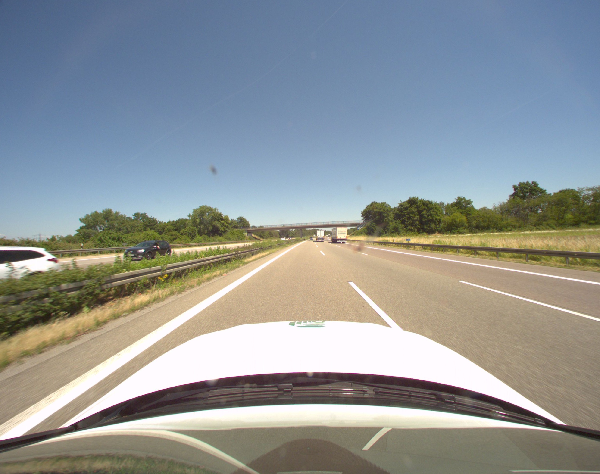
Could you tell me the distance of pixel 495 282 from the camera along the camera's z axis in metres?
7.22

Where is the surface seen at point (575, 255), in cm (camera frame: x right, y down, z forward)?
(1269, 93, 1052)

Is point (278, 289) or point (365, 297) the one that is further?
point (278, 289)

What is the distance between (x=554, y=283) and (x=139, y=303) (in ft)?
38.4

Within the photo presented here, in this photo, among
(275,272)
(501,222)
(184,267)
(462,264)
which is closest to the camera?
(184,267)

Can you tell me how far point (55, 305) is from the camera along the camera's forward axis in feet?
13.9

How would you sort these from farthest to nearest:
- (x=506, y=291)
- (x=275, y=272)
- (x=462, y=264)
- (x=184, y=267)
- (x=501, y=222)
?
(x=501, y=222), (x=462, y=264), (x=275, y=272), (x=184, y=267), (x=506, y=291)

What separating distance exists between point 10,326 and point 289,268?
8.39m

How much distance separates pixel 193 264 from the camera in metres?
9.45

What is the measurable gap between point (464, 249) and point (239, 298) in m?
22.6

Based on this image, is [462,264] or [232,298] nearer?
[232,298]

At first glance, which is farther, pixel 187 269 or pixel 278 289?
pixel 187 269

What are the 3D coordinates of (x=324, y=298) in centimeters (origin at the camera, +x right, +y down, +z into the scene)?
(50, 153, 556)

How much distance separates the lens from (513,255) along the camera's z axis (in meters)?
15.8

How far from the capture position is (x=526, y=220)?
78303 millimetres

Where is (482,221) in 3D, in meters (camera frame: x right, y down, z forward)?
(62.68, -5.07, 78.91)

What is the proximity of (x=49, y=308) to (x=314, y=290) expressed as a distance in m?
5.51

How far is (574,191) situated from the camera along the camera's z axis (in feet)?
259

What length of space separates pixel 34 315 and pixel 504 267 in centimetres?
1597

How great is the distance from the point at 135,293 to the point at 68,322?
2.47 m

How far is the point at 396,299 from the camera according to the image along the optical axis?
17.5 ft

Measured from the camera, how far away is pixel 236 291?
21.4 feet

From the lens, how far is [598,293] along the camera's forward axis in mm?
5707
